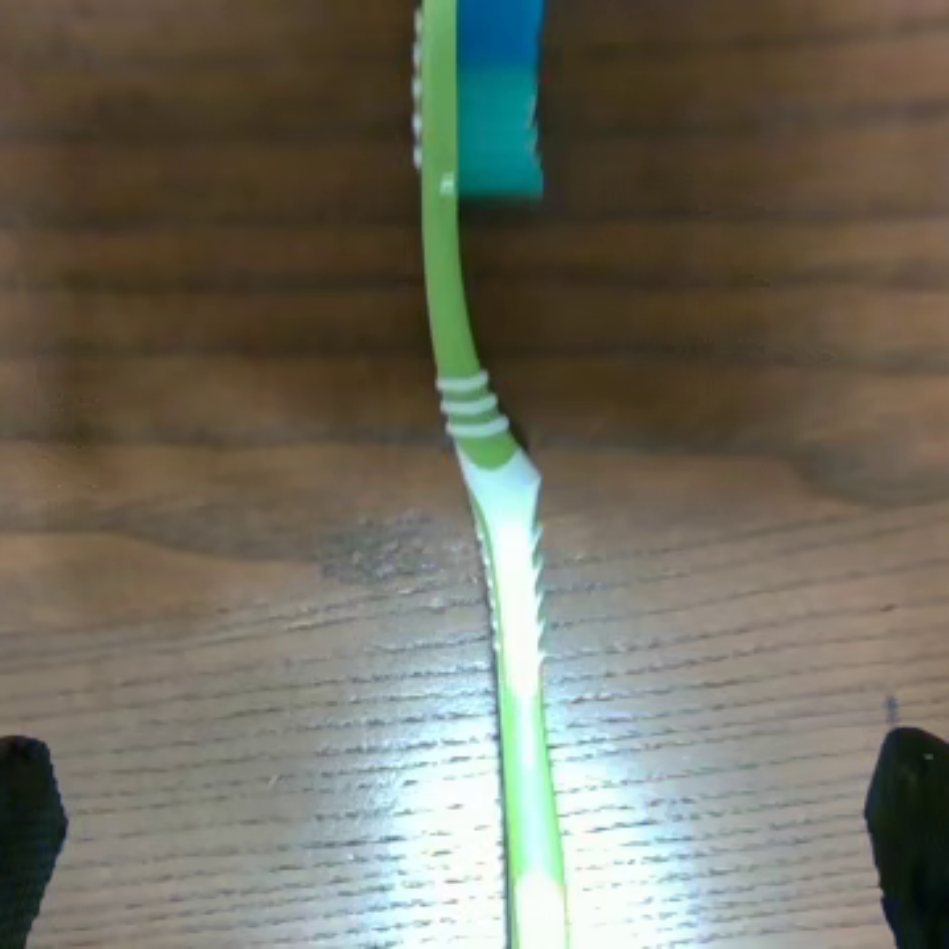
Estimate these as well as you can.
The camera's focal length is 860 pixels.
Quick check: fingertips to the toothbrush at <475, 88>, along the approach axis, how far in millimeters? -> 61 millimetres
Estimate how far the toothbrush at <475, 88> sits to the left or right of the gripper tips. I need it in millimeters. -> Right 5 millimetres
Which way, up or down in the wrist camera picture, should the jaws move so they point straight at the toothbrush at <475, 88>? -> Up
